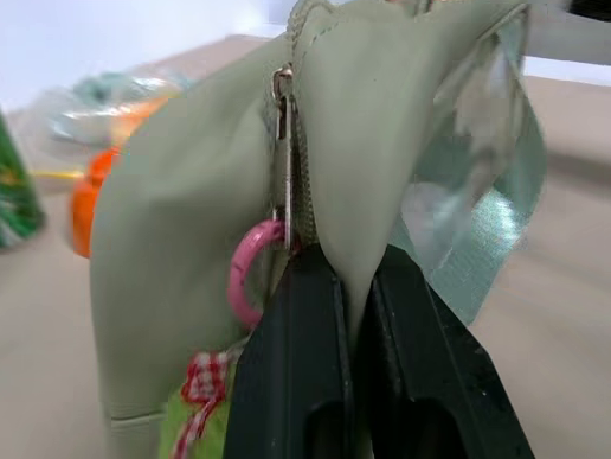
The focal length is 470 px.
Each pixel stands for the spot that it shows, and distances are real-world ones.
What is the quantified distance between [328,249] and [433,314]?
19mm

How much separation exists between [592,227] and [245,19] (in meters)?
0.728

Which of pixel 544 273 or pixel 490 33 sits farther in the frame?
pixel 544 273

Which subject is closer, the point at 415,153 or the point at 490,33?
the point at 415,153

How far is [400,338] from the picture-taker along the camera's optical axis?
0.063 m

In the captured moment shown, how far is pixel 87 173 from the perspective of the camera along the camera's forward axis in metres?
0.337

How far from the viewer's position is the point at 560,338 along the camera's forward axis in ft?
0.794

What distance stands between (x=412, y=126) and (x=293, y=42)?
0.035 metres

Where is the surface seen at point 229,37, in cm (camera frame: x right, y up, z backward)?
(-13.4, 34.2, -83.3)

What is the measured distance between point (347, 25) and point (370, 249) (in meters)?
0.053

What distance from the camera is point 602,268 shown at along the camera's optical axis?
0.285 metres

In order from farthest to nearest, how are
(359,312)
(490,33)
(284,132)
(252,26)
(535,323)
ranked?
1. (252,26)
2. (535,323)
3. (490,33)
4. (284,132)
5. (359,312)

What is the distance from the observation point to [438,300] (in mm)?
67

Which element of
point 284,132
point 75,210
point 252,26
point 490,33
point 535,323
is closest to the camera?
point 284,132

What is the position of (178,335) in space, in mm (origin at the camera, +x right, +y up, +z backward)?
(-28, -24, -105)

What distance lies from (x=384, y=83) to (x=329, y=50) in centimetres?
1.4

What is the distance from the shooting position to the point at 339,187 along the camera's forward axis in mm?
77

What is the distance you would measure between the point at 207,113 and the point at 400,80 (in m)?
0.047

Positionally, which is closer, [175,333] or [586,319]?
[175,333]

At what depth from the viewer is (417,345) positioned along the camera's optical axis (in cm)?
6.3

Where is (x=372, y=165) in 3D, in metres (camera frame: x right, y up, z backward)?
(0.011, 0.010, -0.077)

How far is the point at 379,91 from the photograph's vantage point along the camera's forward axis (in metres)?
0.085

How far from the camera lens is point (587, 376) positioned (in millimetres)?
223
